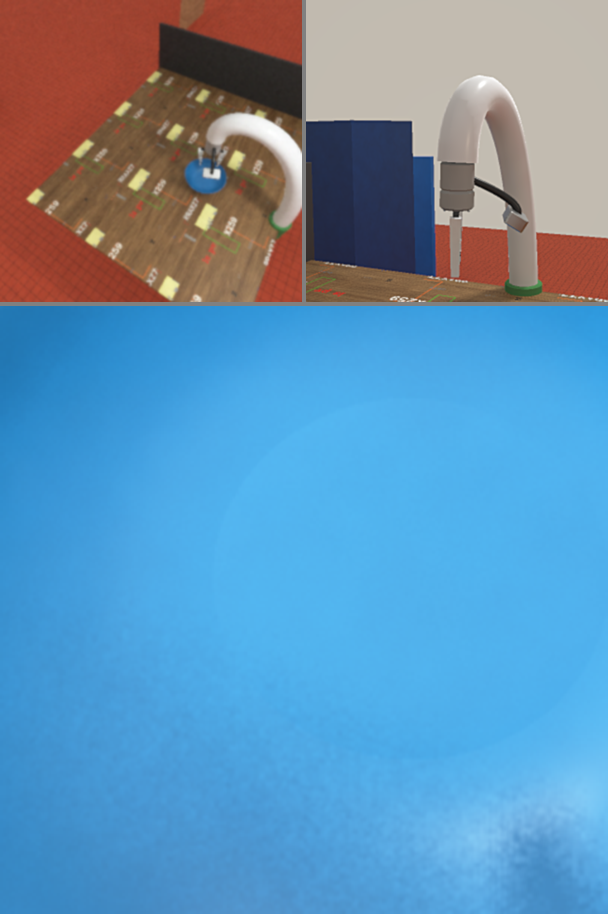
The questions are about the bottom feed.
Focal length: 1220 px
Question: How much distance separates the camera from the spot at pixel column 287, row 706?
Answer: 25.7 centimeters

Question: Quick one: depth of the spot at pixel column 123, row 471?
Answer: 22.8 centimeters

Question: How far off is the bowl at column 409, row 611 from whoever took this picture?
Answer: 24.5 centimeters

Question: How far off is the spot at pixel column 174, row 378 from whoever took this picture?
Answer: 21.8 centimeters

